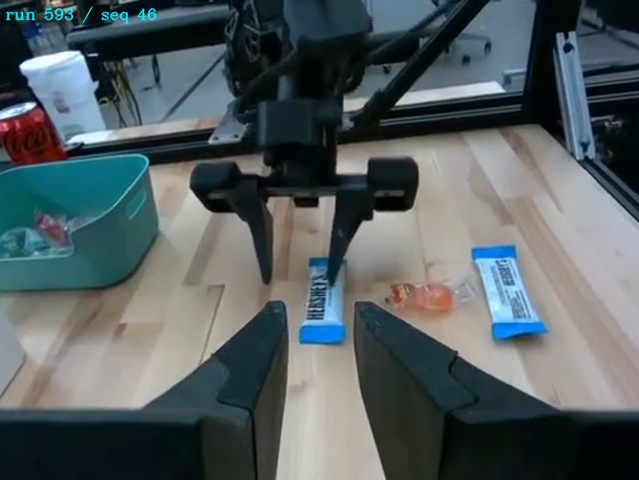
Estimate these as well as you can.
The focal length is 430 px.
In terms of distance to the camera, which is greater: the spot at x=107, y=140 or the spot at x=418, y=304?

the spot at x=107, y=140

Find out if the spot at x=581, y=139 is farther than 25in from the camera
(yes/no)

no

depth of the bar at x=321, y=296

~13.7in

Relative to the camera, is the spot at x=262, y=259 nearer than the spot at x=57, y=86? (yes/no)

yes

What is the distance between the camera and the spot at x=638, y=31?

~137.3in

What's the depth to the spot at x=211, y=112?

~128.9in

